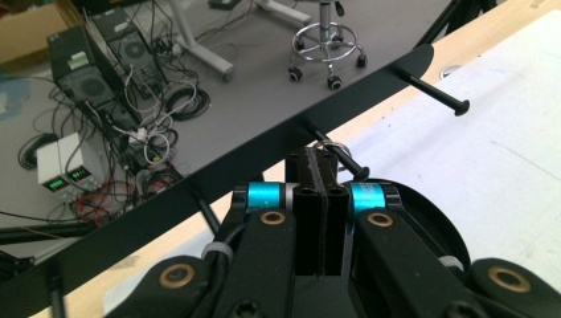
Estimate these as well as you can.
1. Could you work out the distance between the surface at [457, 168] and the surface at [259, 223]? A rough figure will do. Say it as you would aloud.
thirty-four centimetres
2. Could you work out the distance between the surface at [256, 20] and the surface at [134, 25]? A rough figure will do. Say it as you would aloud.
eighty-five centimetres
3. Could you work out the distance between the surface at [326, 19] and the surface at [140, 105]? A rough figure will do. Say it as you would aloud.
one hundred four centimetres
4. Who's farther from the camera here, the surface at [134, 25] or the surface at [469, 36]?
the surface at [134, 25]
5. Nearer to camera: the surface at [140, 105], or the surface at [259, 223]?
the surface at [259, 223]
